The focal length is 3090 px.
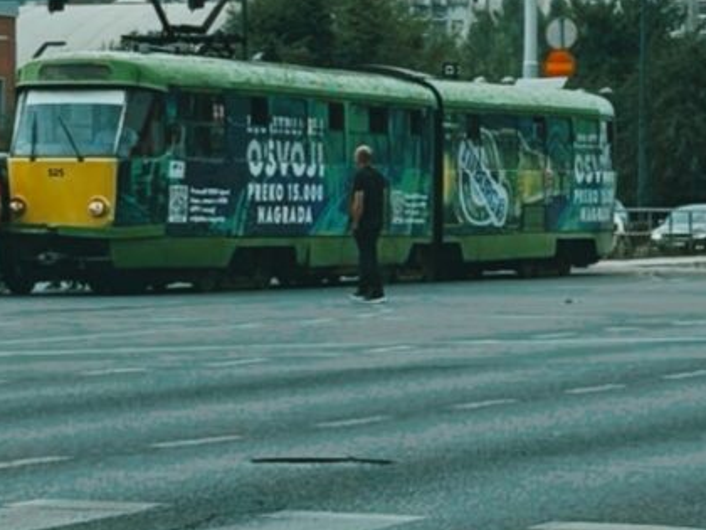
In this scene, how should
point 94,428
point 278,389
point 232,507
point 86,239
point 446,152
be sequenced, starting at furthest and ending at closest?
point 446,152 > point 86,239 > point 278,389 > point 94,428 > point 232,507

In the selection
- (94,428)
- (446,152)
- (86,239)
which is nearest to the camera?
(94,428)

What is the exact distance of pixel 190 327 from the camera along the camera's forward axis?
2889 centimetres

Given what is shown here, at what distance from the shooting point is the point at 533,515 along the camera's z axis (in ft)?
39.1

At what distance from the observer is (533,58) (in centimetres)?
6437

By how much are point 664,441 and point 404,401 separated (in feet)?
10.3

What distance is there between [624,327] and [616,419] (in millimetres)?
12225

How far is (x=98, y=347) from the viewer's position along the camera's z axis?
975 inches

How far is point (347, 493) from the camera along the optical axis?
1269cm

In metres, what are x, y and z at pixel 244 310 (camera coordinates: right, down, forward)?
(-1.18, 0.49, 33.56)

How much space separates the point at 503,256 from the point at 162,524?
128ft

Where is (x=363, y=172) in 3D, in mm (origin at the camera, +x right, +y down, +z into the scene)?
(121, -1027, 34375)

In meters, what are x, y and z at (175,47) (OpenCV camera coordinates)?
(-2.62, -3.20, 45.51)

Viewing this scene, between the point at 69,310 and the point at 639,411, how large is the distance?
53.6 ft

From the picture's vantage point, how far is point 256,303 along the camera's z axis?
3597cm

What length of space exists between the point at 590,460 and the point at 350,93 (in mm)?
31673

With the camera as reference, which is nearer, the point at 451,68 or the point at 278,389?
the point at 278,389

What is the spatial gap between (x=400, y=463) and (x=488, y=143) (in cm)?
3624

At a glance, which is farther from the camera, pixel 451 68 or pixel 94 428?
pixel 451 68

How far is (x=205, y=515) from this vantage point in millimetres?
11809

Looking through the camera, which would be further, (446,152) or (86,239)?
(446,152)

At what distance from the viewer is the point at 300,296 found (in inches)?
1528

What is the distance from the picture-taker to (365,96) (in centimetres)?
4627
